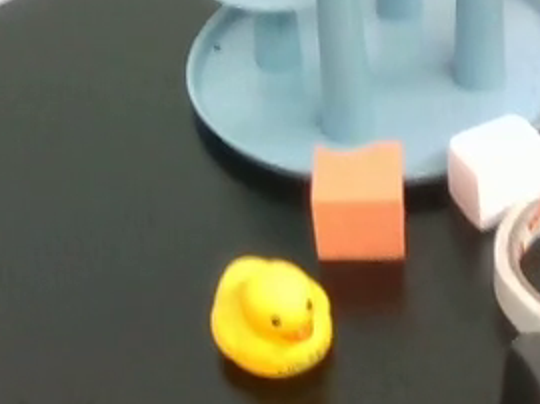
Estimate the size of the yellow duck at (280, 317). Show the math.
Actual size ≈ 4.9 cm
Edges: (213, 317), (331, 317)
Apparent size = 331 - 213 = 118 px
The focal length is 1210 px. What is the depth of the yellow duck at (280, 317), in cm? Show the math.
Distance = focal length × actual size / apparent size = 1210 × 4.9 / 118 = 50.2 cm
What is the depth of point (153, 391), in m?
0.503
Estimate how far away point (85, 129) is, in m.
0.658
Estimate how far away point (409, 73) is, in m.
0.652
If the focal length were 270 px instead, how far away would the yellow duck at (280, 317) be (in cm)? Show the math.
Distance = focal length × actual size / apparent size = 270 × 4.9 / 118 = 11.2 cm
